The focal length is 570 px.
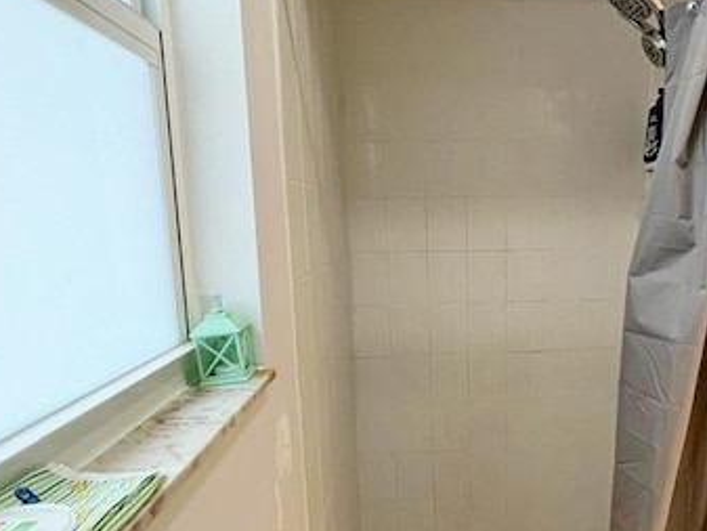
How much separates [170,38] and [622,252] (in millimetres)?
1630

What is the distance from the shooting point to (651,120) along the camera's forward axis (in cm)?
137

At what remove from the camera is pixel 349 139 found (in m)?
2.00

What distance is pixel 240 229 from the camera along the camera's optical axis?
0.96 metres

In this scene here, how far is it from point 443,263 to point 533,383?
0.57m

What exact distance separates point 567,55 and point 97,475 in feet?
6.22

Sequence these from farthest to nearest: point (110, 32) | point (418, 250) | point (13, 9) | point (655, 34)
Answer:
1. point (418, 250)
2. point (655, 34)
3. point (110, 32)
4. point (13, 9)

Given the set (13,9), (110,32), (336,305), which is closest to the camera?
(13,9)

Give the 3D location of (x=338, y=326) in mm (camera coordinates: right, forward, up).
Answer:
(-28, 1725, -186)

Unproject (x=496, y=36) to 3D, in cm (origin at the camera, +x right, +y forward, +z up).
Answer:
(50, 194, 77)

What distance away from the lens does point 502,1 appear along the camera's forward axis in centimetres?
191

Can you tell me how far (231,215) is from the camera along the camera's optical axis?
3.16 feet

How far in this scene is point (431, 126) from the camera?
6.47 ft

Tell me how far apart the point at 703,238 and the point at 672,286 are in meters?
0.12

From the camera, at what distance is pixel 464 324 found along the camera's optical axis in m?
2.03

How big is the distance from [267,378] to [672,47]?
43.2 inches

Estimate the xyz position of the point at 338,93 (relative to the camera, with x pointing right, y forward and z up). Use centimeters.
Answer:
(-2, 192, 54)

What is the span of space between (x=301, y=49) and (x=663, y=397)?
1.10 m

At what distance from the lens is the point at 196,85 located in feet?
3.17

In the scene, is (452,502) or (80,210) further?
(452,502)

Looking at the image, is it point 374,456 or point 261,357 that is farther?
point 374,456

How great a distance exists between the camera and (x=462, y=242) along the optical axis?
199cm

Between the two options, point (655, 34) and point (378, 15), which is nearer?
point (655, 34)
